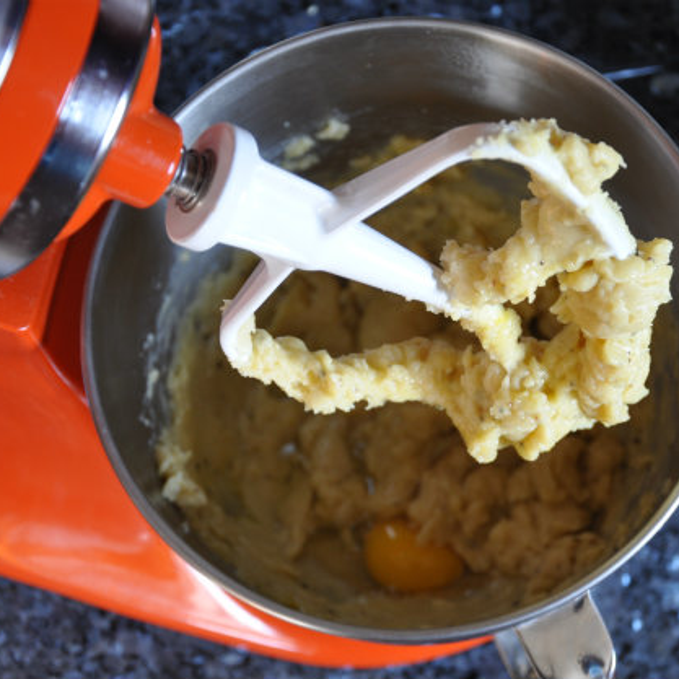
Which of the two, the raw egg yolk or the bowl rim, is further from the camera?
Answer:
the raw egg yolk
Which of the two, the white flat beater paddle or the spot at (20, 160), is further from the camera?
Answer:
the white flat beater paddle
Which of the two, the spot at (93, 308) or the spot at (225, 389), is further from the camera?
Answer:
the spot at (225, 389)
Please report the distance between the lens and the spot at (477, 289). Round it.
Answer:
approx. 48 cm
Kindly provide the distance between the spot at (225, 389) and the white flat beater paddle located at (337, 217). Round it.
Answer:
approx. 17 cm
